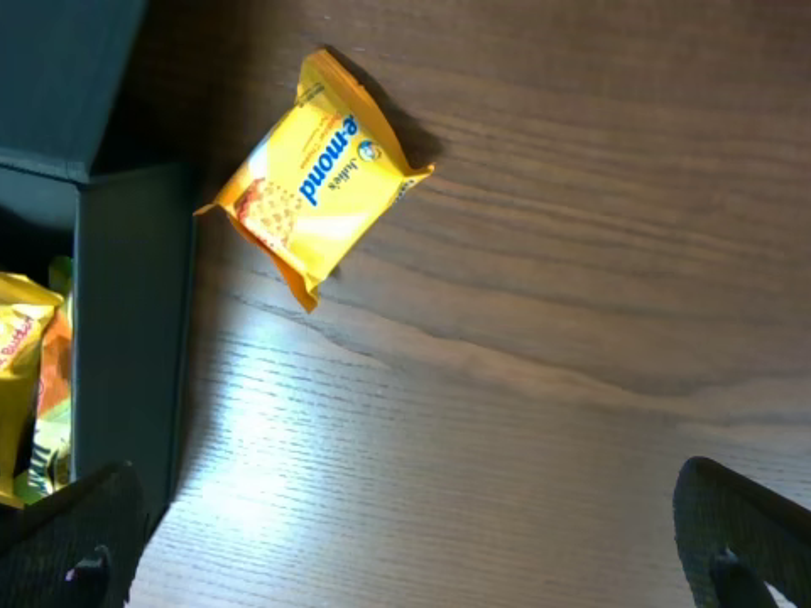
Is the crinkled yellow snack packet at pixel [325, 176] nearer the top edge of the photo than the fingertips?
Yes.
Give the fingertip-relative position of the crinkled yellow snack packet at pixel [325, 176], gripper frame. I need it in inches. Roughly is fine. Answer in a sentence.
Your fingertips get to the crinkled yellow snack packet at pixel [325, 176] if you move the hand 1 inch left, 1 inch up and 5 inches forward.
